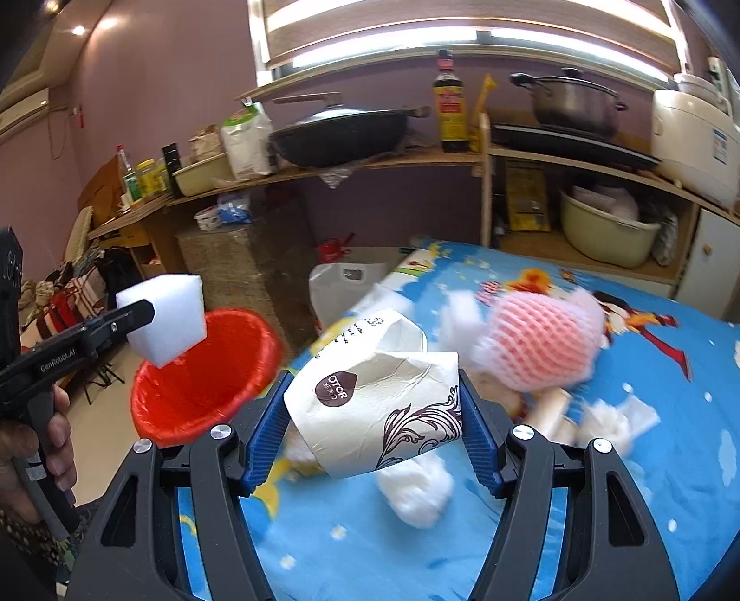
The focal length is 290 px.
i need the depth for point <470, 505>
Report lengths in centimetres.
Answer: The camera is 17.5 centimetres from point <470, 505>.
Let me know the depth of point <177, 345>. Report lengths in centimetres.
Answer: Its depth is about 19.4 centimetres.
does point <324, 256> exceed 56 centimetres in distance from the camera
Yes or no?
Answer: yes
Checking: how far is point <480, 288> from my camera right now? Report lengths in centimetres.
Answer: Its depth is about 40.6 centimetres.
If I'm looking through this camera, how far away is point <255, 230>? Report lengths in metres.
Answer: Roughly 0.750 metres.
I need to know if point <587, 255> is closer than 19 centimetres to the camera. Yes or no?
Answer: no
